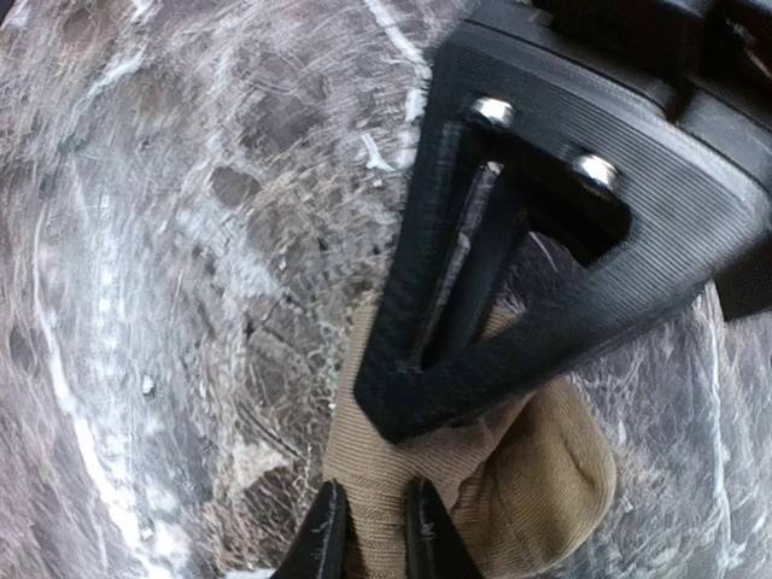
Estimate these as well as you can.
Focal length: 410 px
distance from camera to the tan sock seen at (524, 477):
10.3 centimeters
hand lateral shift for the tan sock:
4.2 centimeters right
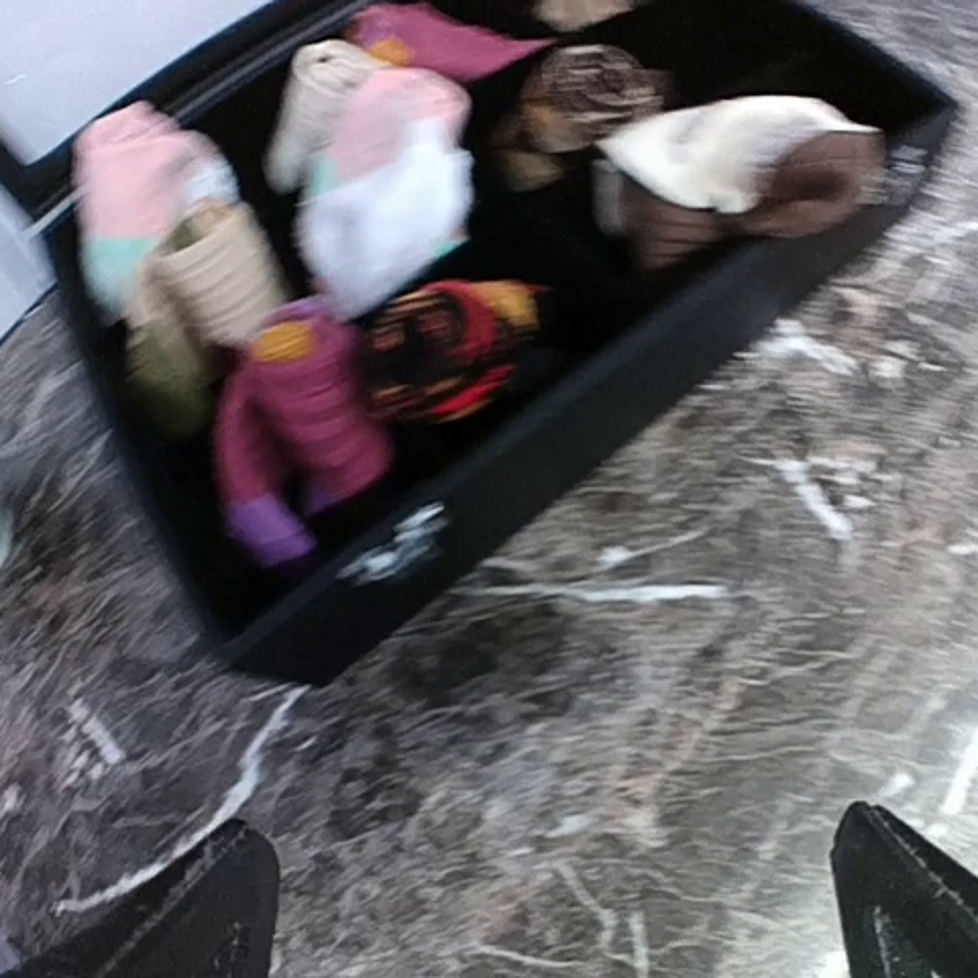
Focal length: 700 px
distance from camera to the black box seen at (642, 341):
20.2 centimeters
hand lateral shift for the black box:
2.7 centimeters right
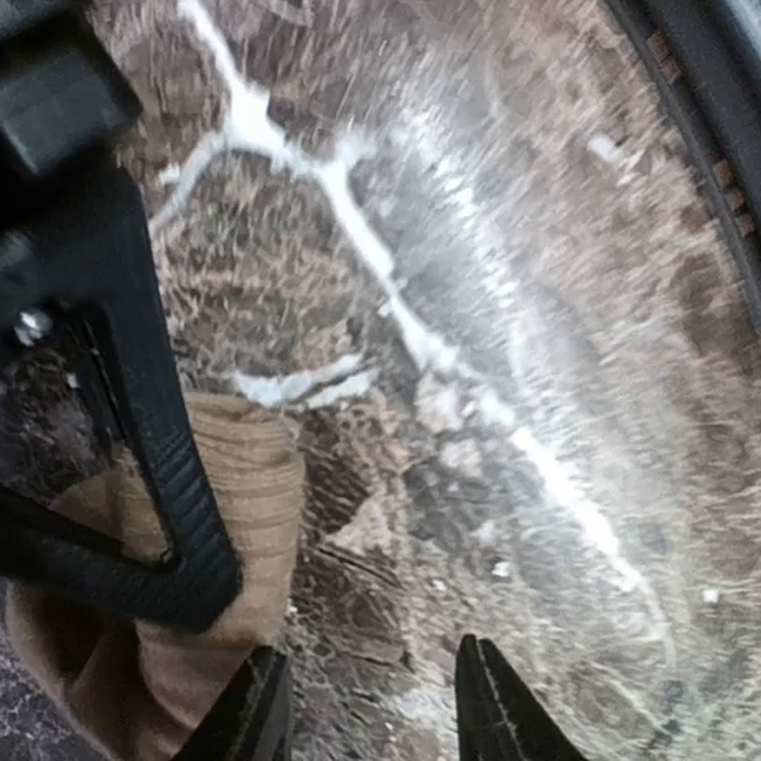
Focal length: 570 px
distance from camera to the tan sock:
10.3 centimeters
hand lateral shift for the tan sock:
5.1 centimeters left
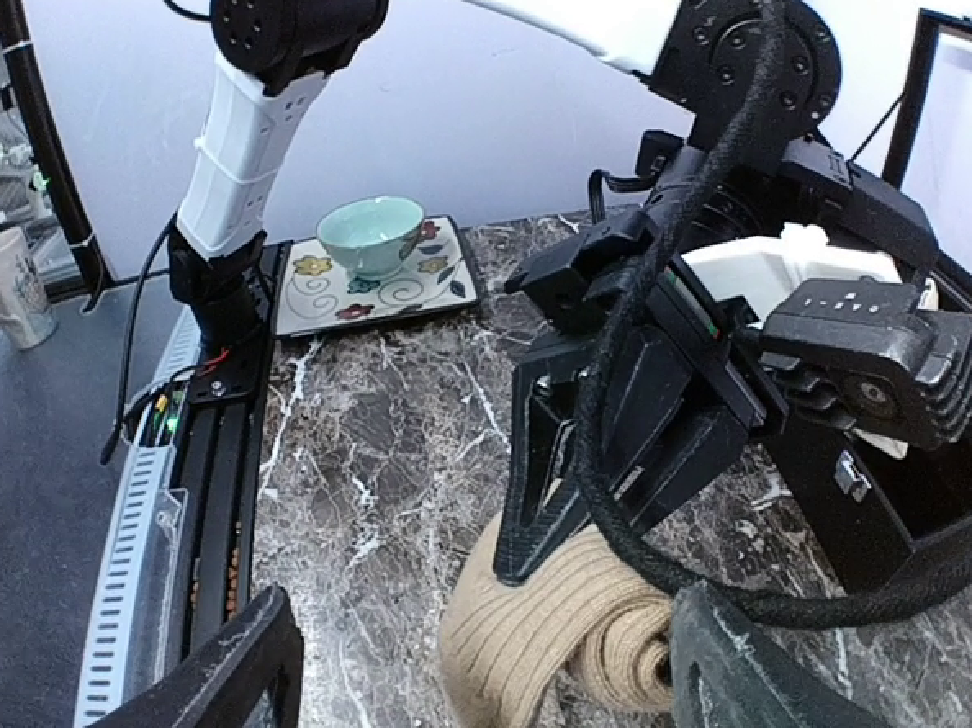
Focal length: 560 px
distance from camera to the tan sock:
11.8 centimeters
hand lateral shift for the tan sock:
2.3 centimeters right
